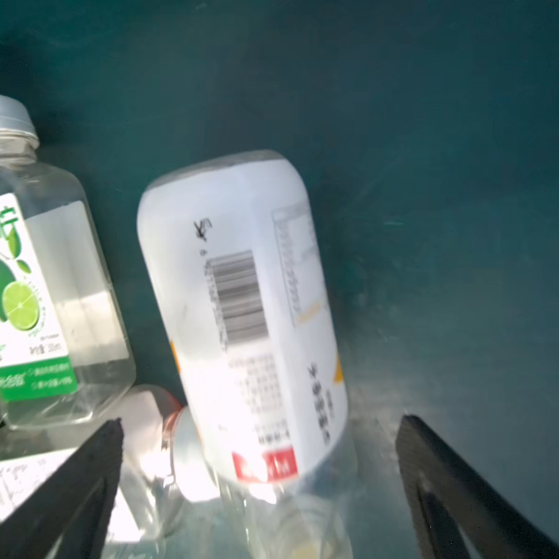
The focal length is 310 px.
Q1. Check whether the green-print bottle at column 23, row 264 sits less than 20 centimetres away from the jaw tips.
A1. yep

